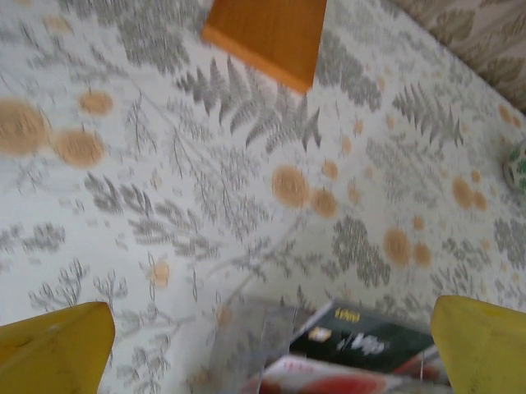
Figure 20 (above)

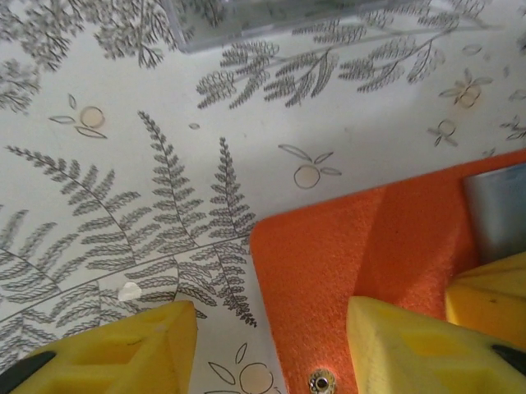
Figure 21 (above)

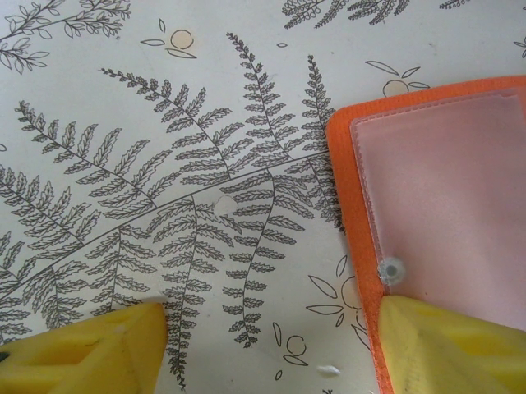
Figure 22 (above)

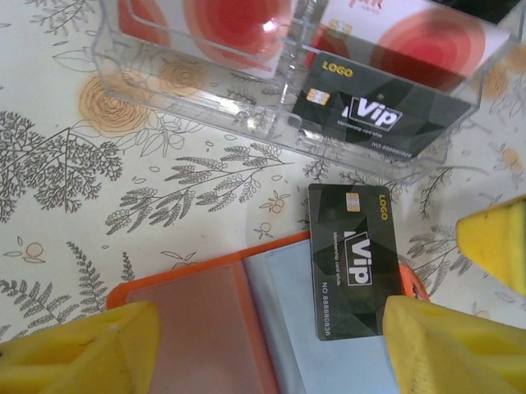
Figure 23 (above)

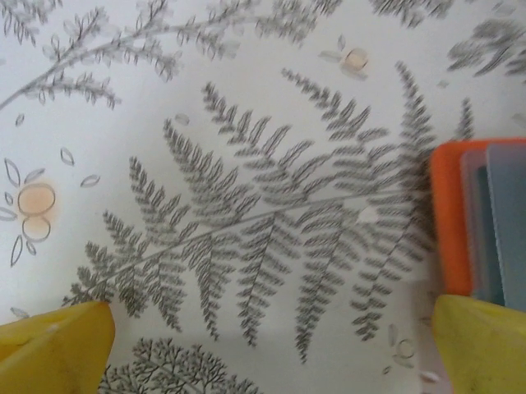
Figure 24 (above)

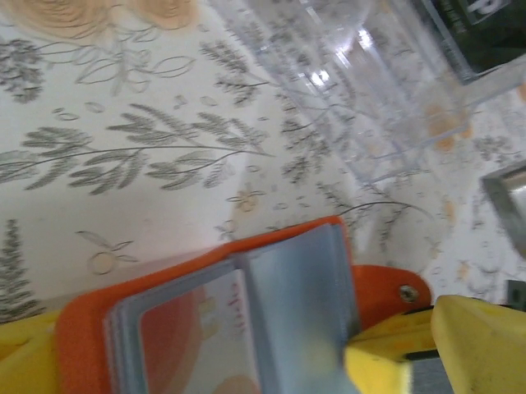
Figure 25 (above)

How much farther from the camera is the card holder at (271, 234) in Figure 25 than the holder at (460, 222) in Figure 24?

2.1 inches.

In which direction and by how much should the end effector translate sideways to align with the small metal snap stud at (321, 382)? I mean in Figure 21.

Right 0.6 inches.

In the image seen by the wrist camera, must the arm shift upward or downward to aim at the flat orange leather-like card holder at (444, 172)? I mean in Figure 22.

Up.

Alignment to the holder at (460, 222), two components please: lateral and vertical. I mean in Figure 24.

Right 2.4 inches, up 0.8 inches.

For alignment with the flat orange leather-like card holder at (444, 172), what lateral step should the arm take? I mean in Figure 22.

Right 2.1 inches.

